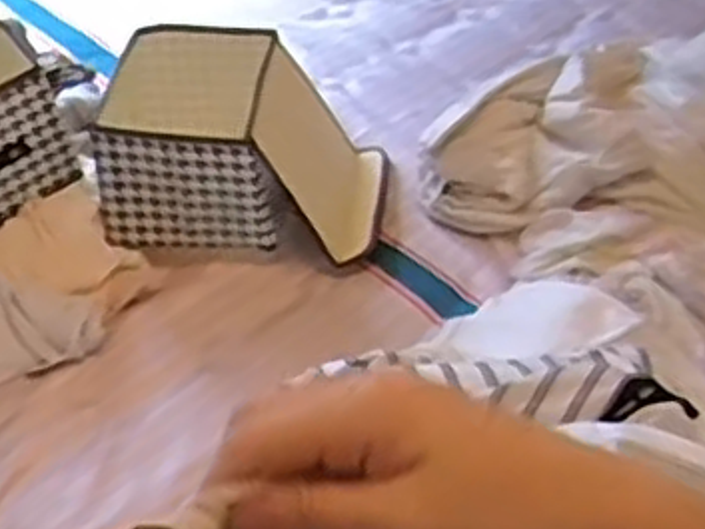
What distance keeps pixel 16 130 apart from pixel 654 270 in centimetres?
74.0

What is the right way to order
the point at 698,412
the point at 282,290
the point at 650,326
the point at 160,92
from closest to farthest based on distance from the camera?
the point at 698,412 < the point at 650,326 < the point at 282,290 < the point at 160,92

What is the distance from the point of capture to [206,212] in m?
1.349

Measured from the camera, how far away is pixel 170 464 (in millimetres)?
1241

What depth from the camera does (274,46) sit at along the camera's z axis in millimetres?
1468

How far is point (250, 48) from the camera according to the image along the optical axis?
1.467m

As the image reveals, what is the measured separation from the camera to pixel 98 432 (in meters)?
1.225

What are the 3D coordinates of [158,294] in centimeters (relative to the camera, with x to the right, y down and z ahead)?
(-22.0, 3.4, 133.6)

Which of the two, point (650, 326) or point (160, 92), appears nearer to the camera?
point (650, 326)

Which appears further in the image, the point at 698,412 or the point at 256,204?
the point at 256,204

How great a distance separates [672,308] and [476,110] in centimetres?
35.4

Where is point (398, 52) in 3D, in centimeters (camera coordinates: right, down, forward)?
(7.3, -33.6, 181.4)

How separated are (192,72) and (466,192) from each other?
1.275 feet

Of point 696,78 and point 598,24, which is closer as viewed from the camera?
point 696,78

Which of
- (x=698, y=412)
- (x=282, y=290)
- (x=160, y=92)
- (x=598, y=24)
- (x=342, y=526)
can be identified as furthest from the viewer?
(x=598, y=24)

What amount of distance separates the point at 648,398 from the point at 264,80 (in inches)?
26.68

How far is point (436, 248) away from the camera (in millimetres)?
1432

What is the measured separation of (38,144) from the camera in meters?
1.350

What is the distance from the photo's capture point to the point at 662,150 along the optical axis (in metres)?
1.379

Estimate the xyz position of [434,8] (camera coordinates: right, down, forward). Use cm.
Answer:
(13.6, -42.3, 188.8)

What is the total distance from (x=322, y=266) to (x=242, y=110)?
23.4 cm

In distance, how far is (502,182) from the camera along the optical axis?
4.593ft

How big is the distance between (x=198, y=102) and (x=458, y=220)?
1.212 feet
